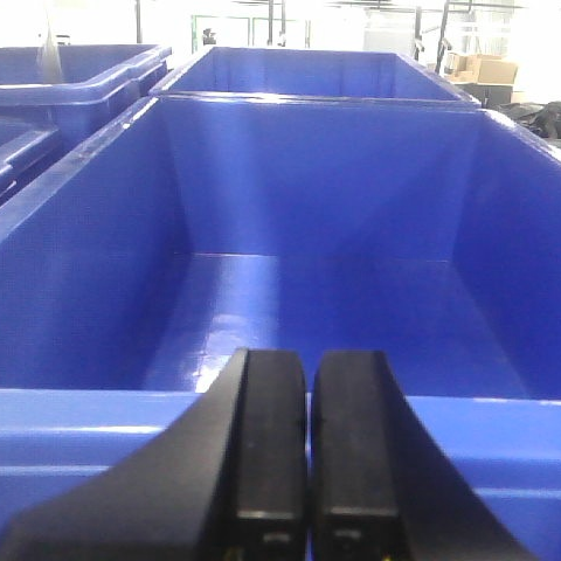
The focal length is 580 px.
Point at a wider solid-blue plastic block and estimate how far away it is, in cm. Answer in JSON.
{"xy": [220, 69], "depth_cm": 94.0}
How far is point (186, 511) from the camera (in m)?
0.063
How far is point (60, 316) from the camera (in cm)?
32.0
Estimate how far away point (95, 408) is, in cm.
14.4
